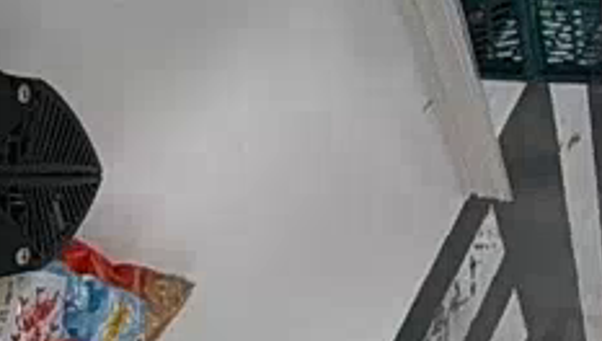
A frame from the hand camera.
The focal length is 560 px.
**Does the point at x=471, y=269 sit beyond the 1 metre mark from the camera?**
yes

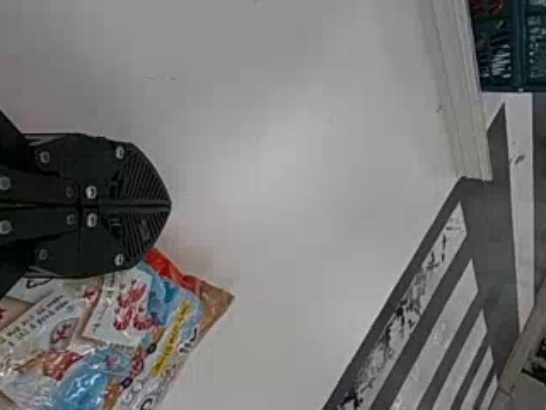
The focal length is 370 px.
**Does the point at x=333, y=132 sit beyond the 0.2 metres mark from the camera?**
yes

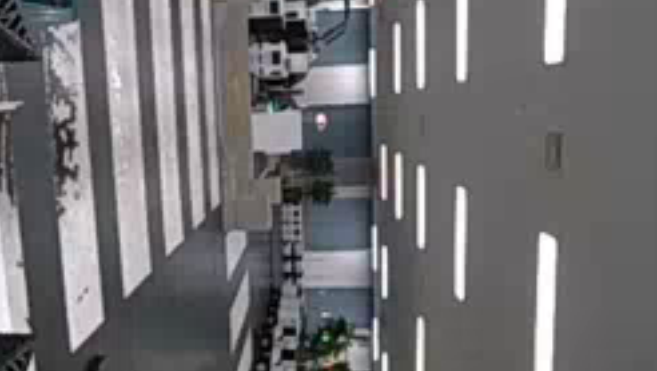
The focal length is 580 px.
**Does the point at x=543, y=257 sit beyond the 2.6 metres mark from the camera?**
yes

